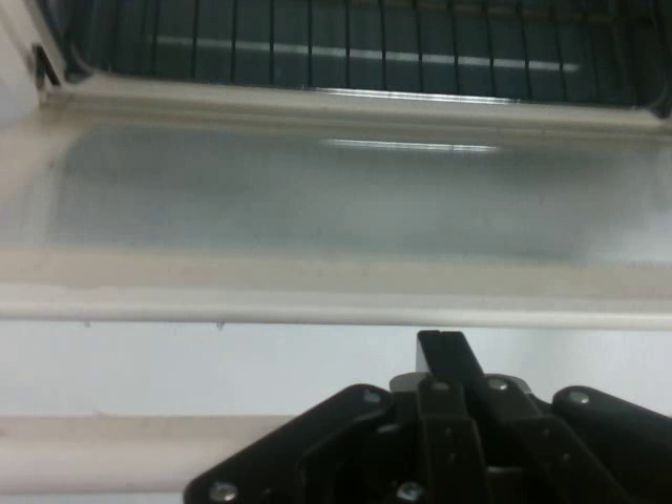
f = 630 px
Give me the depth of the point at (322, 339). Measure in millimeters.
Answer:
383 mm
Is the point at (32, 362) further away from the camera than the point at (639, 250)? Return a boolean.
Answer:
false
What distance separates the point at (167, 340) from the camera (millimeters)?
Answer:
372 mm
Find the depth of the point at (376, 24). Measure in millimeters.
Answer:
422 mm
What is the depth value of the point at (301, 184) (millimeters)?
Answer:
423 mm
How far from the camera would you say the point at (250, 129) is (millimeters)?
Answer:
420 mm
